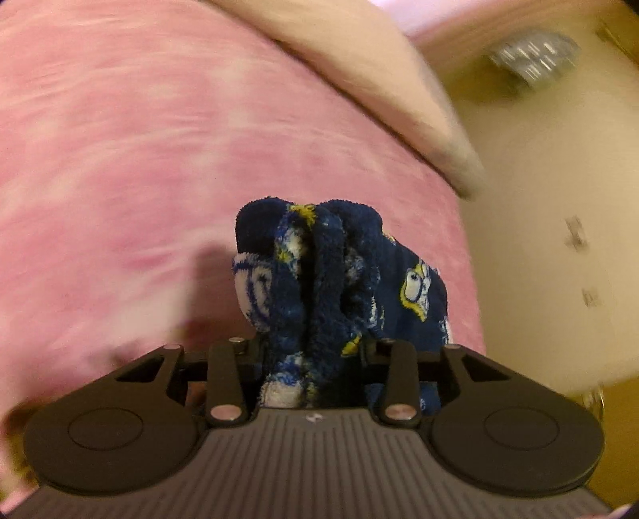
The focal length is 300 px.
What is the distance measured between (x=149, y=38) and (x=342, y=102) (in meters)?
0.39

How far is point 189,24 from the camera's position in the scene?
0.29 metres

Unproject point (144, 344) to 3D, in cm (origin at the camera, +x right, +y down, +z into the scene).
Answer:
(-12.0, 6.2, 18.1)

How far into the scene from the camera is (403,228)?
55.4cm

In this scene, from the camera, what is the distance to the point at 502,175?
59.22 inches

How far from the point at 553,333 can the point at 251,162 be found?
1.64 meters

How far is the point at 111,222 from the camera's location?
0.610 ft

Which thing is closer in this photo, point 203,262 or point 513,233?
point 203,262

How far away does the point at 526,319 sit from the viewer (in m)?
1.29

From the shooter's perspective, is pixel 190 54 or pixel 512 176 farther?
pixel 512 176

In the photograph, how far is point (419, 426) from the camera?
5.7cm

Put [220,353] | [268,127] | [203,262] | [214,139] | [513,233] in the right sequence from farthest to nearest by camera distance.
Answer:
[513,233], [268,127], [214,139], [203,262], [220,353]

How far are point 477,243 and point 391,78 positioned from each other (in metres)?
1.35

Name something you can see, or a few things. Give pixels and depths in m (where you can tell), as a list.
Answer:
- pink bedspread (120,160): 0.201 m
- pale cream blanket (359,72): 0.486 m
- fuzzy navy fleece garment (331,280)
- mottled pink-and-white bed cover (140,160): 0.216 m

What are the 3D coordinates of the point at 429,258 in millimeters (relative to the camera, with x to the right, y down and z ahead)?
(245, 5, 607)

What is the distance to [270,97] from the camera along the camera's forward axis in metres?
0.37

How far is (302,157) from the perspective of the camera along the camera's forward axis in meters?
0.38

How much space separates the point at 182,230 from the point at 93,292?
9.2 cm
